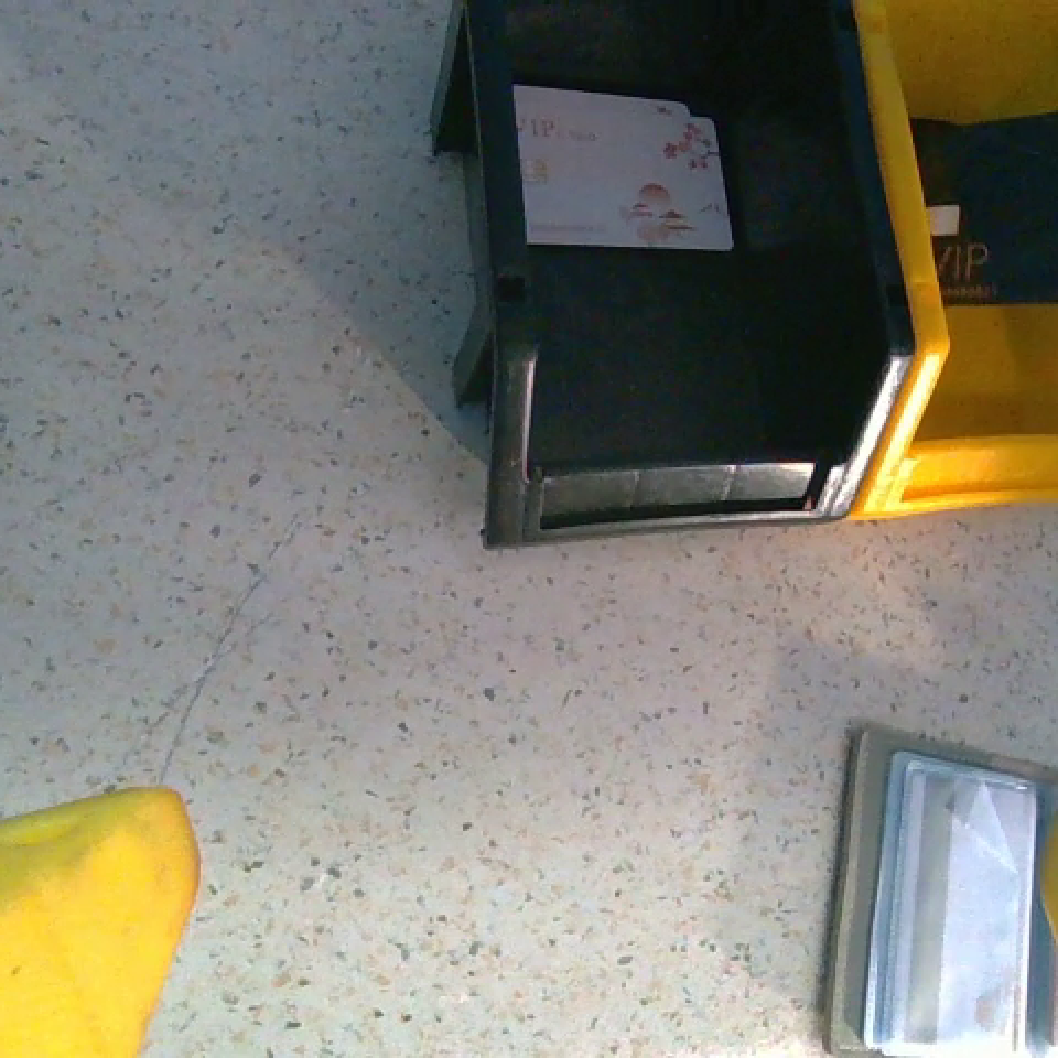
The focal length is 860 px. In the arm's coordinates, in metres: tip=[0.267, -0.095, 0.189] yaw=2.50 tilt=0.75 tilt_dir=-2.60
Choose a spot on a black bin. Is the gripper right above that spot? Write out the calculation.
Black bin: at (671, 386)
Spot straight below the gripper: (426, 760)
Gap right in the picture ≈ 0.077 m
Gap up in the picture ≈ 0.125 m
Picture right, in the arm's axes = (cos(yaw), sin(yaw)) = (cos(2.50), sin(2.50)) = (-0.801, 0.598)
Picture up, in the arm's axes = (-sin(yaw), cos(yaw)) = (-0.598, -0.801)
Move = gap right * picture right + gap up * picture up = 0.077 * (-0.801, 0.598) + 0.125 * (-0.598, -0.801) = (-0.136, -0.054) m
New position = tip + move = (0.267, -0.095) + (-0.136, -0.054) = (0.131, -0.149) m
Length of the move = sqrt((-0.136)^2 + (-0.054)^2) = 0.146 m
Lined up (within 0.02 m)? 0.146 >= 0.02, so no
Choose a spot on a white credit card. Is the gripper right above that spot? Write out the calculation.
White credit card: at (620, 170)
Spot straight below the gripper: (426, 760)
Gap right in the picture ≈ 0.058 m
Gap up in the picture ≈ 0.203 m
Picture right, in the arm's axes = (cos(yaw), sin(yaw)) = (cos(2.50), sin(2.50)) = (-0.801, 0.598)
Picture up, in the arm's axes = (-sin(yaw), cos(yaw)) = (-0.598, -0.801)
Move = gap right * picture right + gap up * picture up = 0.058 * (-0.801, 0.598) + 0.203 * (-0.598, -0.801) = (-0.168, -0.128) m
New position = tip + move = (0.267, -0.095) + (-0.168, -0.128) = (0.099, -0.223) m
Length of the move = sqrt((-0.168)^2 + (-0.128)^2) = 0.211 m
Lined up (within 0.02 m)? 0.211 >= 0.02, so no
